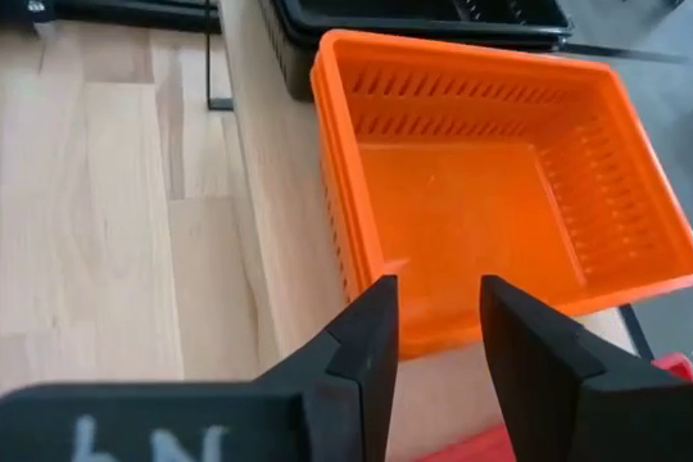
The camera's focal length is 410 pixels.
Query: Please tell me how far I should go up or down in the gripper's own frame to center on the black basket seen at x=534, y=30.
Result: up: 3.1 inches
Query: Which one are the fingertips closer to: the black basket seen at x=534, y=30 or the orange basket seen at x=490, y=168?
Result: orange basket
